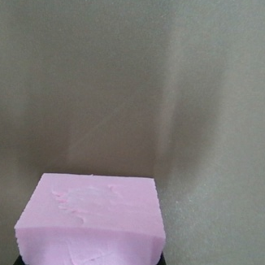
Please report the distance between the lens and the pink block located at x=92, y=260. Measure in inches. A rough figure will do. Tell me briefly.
Along the camera's viewing axis, the pink block located at x=92, y=260 is 5 in out.
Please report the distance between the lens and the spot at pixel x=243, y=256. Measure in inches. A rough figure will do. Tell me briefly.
Along the camera's viewing axis, the spot at pixel x=243, y=256 is 7 in out.
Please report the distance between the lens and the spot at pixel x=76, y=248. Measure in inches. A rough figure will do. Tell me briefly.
Along the camera's viewing axis, the spot at pixel x=76, y=248 is 5 in out.
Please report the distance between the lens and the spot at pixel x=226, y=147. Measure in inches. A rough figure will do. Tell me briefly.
Along the camera's viewing axis, the spot at pixel x=226, y=147 is 7 in out.
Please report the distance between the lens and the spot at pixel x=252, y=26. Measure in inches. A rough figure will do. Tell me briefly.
Along the camera's viewing axis, the spot at pixel x=252, y=26 is 6 in out.
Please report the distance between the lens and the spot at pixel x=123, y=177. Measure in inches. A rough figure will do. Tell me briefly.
Along the camera's viewing axis, the spot at pixel x=123, y=177 is 7 in out.
